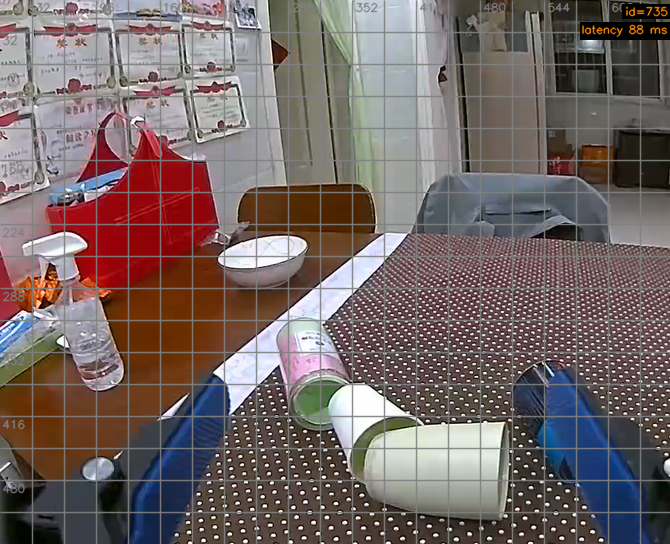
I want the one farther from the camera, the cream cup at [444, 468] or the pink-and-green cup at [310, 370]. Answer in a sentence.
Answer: The pink-and-green cup is further.
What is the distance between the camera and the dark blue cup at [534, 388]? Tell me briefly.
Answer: Close to 383 mm.
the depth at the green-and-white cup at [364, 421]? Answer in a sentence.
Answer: The depth is 353 mm.
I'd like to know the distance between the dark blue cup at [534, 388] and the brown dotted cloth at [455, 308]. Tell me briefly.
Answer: approx 265 mm
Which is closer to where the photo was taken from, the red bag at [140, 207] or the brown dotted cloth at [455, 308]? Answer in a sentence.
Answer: The nearer one is the brown dotted cloth.
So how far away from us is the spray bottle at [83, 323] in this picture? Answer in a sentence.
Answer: Its depth is about 527 mm.
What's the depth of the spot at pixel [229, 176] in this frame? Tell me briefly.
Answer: 1526 mm or so.
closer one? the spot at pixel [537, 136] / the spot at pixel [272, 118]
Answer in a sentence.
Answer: I'd say the spot at pixel [272, 118].
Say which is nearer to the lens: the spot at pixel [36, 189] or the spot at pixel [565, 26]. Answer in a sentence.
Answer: The spot at pixel [36, 189] is closest.
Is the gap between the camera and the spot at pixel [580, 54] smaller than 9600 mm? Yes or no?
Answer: Yes
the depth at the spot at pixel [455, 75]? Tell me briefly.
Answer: Roughly 3336 mm from the viewpoint.
